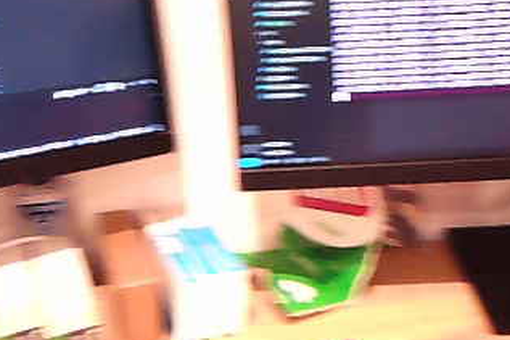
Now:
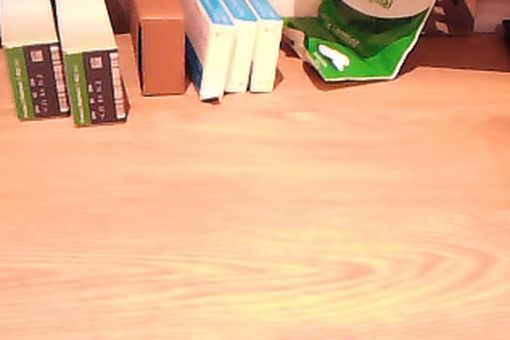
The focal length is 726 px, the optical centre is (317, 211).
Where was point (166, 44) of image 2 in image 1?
[142, 306]
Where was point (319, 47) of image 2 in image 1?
[281, 283]
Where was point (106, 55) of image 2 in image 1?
[89, 331]
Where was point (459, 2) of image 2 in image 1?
[403, 218]
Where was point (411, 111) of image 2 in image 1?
[372, 338]
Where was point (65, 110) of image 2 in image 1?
out of view
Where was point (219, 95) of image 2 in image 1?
out of view
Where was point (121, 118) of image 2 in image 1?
out of view
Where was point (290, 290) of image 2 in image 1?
out of view
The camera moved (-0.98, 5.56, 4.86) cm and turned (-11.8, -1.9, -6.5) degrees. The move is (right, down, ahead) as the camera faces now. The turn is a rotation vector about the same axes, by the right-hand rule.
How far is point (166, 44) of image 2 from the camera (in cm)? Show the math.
Same point in image 1: (142, 306)
Lens distortion: small
Without the rotation = (142, 306) rotated by (11.8, 1.9, 6.5) degrees = (167, 137)
Disparity in y = 137 - 44 = 93 px
Pixels from centre = 137 - 211 = -74 px
Depth = (focal length * move down - pixels from centre * move ahead) / disparity = (726 * 5.56 - (-74) * 4.86) / 93 = (4036.56 - (-359.64)) / 93 = 4396.2 / 93 = 47.3 cm
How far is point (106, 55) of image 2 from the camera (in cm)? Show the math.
Same point in image 1: (89, 331)
Lens distortion: small
Without the rotation = (89, 331) rotated by (11.8, 1.9, 6.5) degrees = (114, 156)
Disparity in y = 156 - 55 = 101 px
Pixels from centre = 156 - 211 = -55 px
Depth = (focal length * move down - pixels from centre * move ahead) / disparity = (726 * 5.56 - (-55) * 4.86) / 101 = (4036.56 - (-267.3)) / 101 = 4303.86 / 101 = 42.6 cm
